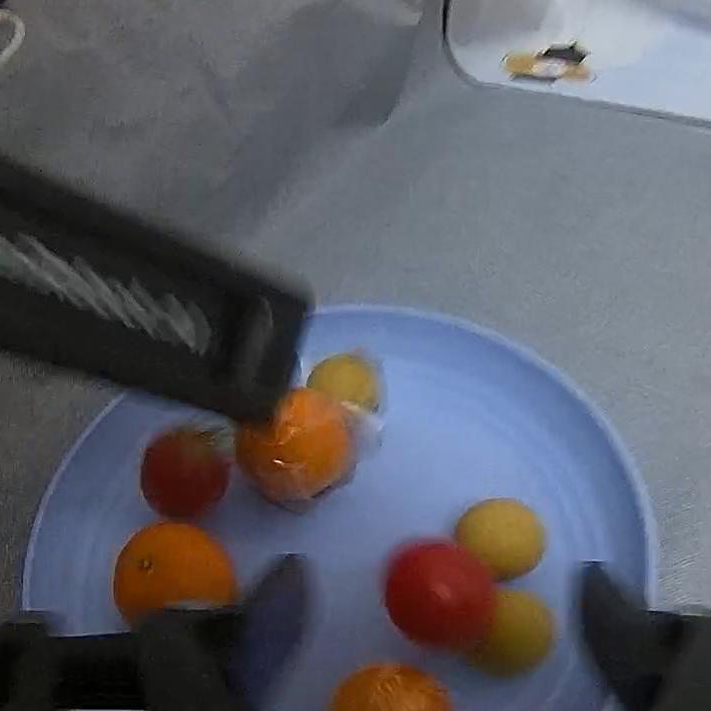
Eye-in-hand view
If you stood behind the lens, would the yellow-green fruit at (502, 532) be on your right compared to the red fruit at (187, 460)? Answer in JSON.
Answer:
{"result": "yes"}
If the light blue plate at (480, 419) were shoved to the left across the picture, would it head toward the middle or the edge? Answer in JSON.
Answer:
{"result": "the middle"}
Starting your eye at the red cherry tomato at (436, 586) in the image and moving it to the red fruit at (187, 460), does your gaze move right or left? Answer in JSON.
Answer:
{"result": "left"}
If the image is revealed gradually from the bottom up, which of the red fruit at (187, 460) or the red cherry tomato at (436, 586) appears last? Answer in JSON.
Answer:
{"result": "the red fruit"}
